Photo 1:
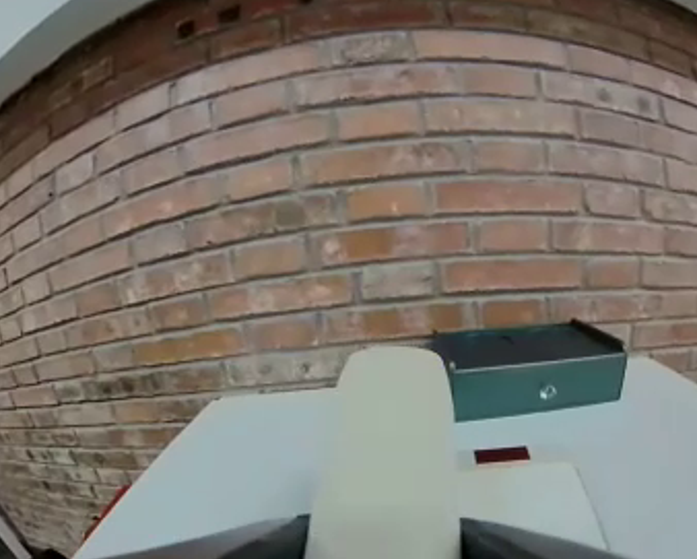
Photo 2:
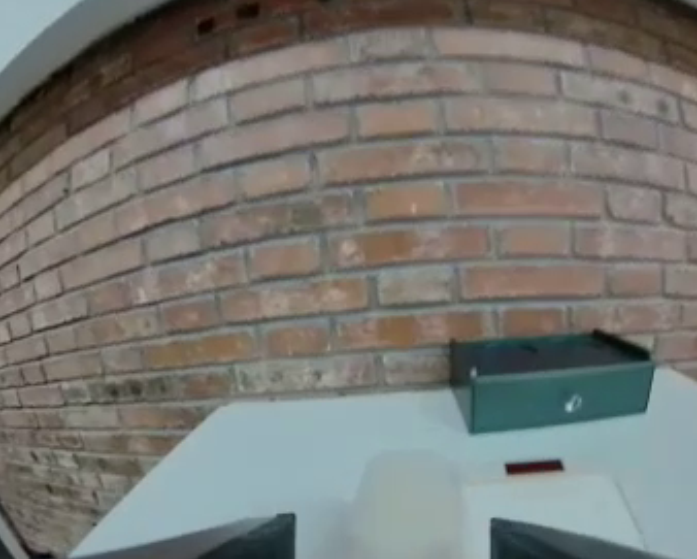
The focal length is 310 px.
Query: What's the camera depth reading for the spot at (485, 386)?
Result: Roughly 11.8 inches.
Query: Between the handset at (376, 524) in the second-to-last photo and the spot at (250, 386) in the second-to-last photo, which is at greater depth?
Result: Looks like the spot at (250, 386) in the second-to-last photo.
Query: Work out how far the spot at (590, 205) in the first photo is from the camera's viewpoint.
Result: The camera is 16.8 inches from the spot at (590, 205) in the first photo.
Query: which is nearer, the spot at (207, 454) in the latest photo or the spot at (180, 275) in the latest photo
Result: Should be the spot at (207, 454) in the latest photo.
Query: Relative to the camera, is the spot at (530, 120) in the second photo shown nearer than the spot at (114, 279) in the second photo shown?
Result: yep
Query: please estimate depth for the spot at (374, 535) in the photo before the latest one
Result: I'd say 2.5 inches.
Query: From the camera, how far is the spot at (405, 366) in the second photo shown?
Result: Approximately 18.0 inches.
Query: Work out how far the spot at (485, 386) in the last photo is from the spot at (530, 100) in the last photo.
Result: They're about 16.5 inches apart.
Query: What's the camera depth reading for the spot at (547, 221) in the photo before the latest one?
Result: The depth is 17.2 inches.
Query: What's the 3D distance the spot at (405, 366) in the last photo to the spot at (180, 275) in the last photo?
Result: About 15.5 inches.
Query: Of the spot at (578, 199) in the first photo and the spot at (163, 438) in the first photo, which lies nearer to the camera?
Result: The spot at (578, 199) in the first photo, by the look of it.
